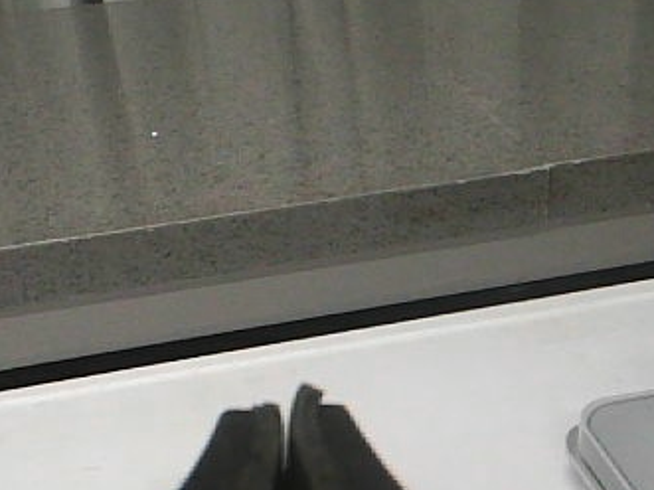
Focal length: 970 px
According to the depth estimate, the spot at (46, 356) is 58.1cm from the camera.
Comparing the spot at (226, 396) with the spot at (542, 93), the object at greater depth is the spot at (542, 93).
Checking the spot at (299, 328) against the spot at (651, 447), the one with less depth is the spot at (651, 447).
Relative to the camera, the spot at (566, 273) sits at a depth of 65.2cm.
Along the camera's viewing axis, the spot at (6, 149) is 68.7cm out.
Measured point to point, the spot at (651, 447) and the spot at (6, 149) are 47.3cm apart.
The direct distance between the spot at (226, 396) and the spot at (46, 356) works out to 11.5cm.
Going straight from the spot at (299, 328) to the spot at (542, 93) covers 26.3cm.
